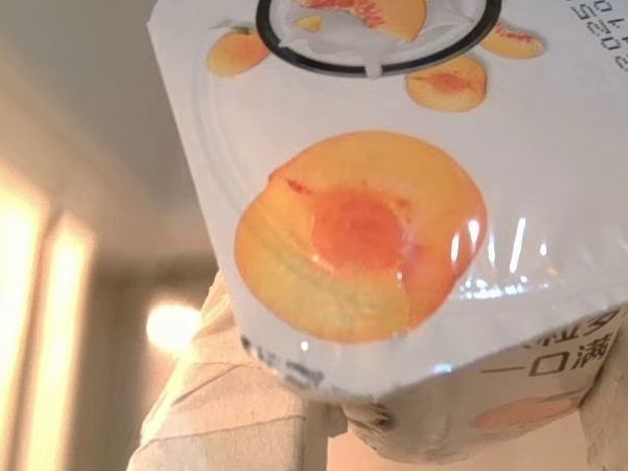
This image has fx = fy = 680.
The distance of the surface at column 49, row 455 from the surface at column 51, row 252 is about 6.6cm.
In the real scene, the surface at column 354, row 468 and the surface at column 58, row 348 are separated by 10.3cm, point to point.
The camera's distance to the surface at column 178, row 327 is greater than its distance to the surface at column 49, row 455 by 3.3cm.
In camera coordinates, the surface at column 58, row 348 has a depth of 22.7cm.
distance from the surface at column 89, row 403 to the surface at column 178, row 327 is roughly 3.8cm
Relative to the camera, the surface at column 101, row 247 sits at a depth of 23.8cm.
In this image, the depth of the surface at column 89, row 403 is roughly 22.9cm.
